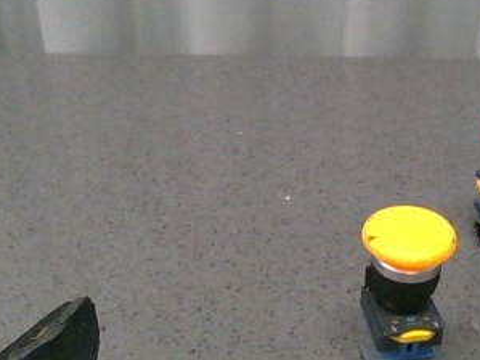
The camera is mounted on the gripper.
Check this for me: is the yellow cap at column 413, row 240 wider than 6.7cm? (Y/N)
N
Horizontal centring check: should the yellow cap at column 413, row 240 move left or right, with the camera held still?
Left
